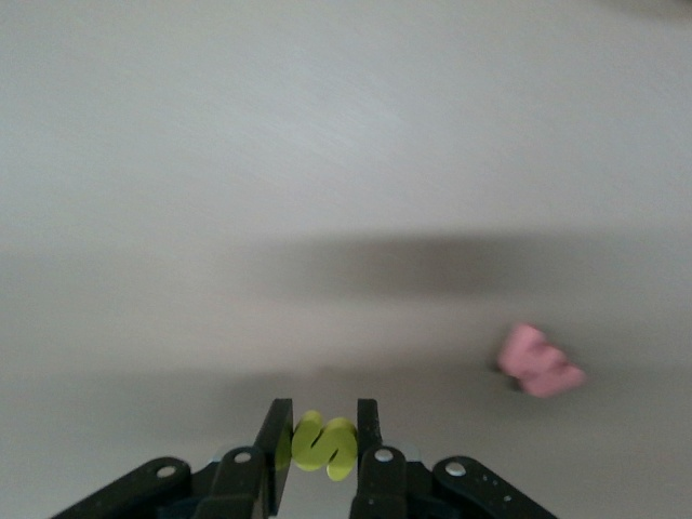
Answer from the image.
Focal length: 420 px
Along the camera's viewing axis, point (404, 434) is 0.212 m out.
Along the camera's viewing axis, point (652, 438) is 0.201 m out.
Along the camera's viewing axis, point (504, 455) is 0.209 m out.
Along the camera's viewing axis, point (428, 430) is 0.211 m out.
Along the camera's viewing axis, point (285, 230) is 0.200 m out.
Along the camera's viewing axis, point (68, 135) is 0.201 m out.
